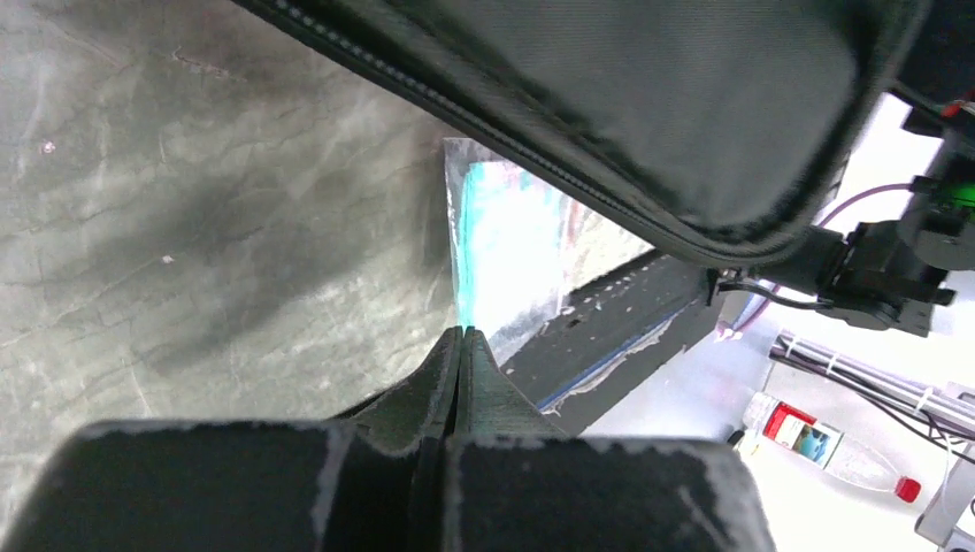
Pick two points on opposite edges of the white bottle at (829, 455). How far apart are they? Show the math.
True span: about 6.1 cm
Endpoints: (823, 469), (842, 432)
Span in pixels = sqrt((842 - 823)^2 + (469 - 432)^2) = 42 px
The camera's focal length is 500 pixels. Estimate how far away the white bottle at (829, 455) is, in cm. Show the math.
Depth = focal length * true span / span in pixels = 500 * 6.1 / 42 = 72.6 cm
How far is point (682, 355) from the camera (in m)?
0.46
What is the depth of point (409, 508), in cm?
5.3
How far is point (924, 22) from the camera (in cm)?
18.5
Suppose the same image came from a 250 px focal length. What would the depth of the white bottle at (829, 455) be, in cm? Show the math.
Depth = focal length * true span / span in pixels = 250 * 6.1 / 42 = 36.3 cm
